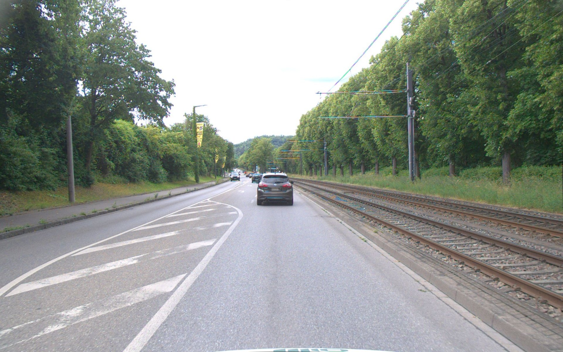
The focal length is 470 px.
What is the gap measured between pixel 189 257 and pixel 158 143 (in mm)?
47060

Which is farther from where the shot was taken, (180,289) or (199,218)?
(199,218)

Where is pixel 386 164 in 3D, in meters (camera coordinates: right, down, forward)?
(12.57, -1.08, 58.95)

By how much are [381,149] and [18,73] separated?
40.3m

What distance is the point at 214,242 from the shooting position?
417 inches

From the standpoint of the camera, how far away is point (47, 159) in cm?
2580

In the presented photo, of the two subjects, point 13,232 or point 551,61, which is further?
point 551,61

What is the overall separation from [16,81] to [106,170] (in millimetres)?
16901

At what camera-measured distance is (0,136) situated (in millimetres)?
20997

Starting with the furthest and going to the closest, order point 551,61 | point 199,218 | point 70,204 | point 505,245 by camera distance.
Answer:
point 70,204, point 551,61, point 199,218, point 505,245

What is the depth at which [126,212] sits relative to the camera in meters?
20.8

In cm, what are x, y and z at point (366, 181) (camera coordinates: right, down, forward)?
(862, 82, 5072)

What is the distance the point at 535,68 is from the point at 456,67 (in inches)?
426

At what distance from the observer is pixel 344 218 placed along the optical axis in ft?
51.6

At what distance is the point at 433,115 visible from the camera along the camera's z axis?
36.0m

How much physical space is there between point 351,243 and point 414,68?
1086 inches

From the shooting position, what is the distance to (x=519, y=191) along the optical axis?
19296 millimetres

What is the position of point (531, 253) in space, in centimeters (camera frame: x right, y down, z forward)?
(479, 149, 924)

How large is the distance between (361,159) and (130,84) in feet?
142

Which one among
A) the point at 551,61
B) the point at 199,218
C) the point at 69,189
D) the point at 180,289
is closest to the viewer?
the point at 180,289

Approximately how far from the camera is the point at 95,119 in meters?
31.0

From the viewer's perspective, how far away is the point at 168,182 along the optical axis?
5521 centimetres

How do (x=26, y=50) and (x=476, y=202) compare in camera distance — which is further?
(x=476, y=202)
